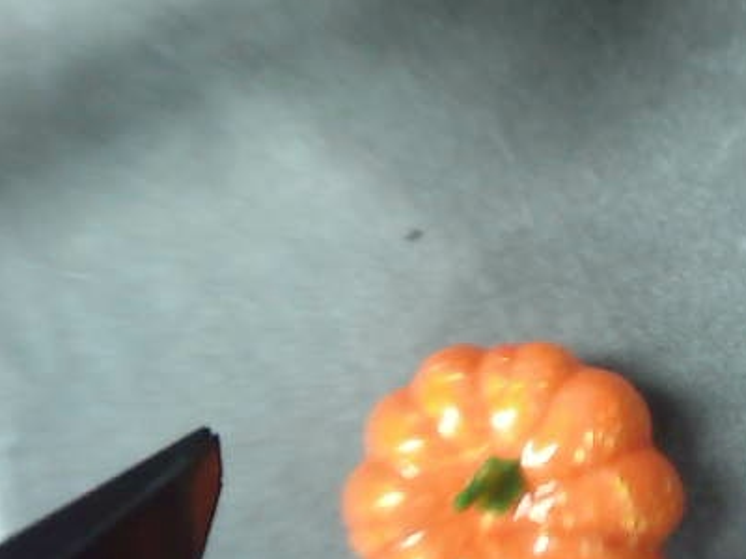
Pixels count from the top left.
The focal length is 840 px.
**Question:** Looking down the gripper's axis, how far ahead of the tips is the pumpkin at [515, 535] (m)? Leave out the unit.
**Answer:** 0.053

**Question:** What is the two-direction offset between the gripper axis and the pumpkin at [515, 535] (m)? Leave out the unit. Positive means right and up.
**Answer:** [0.005, -0.059]

